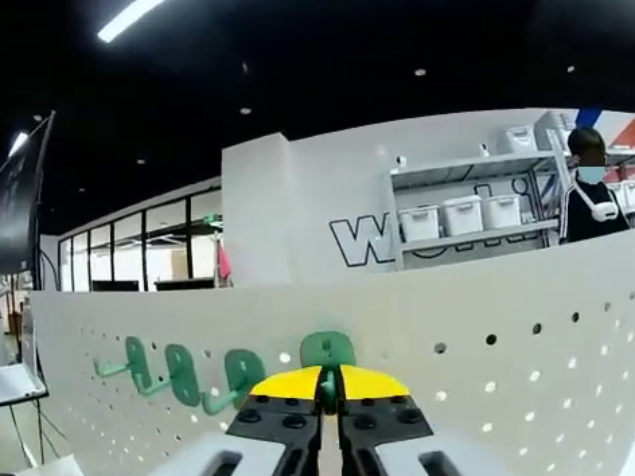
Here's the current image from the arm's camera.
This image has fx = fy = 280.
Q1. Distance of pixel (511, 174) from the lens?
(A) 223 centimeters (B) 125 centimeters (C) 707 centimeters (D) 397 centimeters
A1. (A)

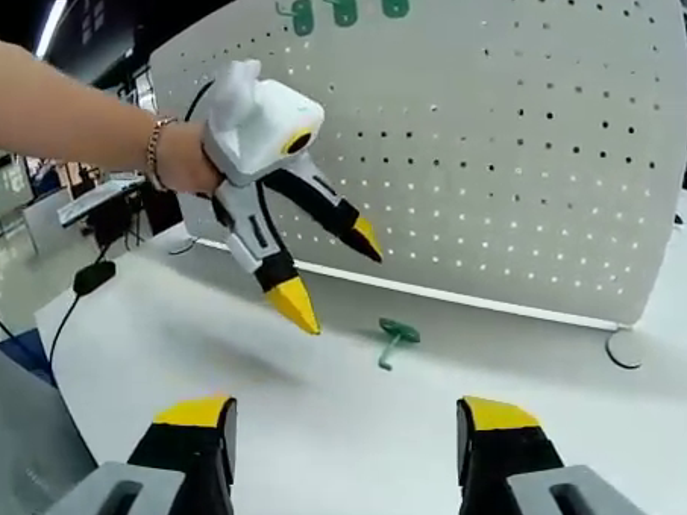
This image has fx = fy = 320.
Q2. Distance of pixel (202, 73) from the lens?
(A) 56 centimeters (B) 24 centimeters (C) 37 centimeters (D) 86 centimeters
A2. (C)

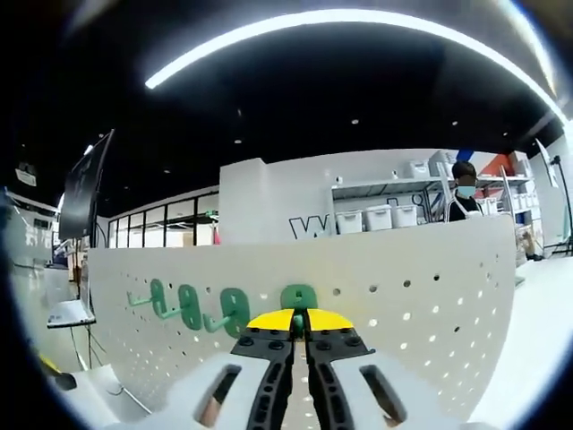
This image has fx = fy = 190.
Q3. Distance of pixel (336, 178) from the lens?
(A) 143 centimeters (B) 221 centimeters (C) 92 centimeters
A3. (B)

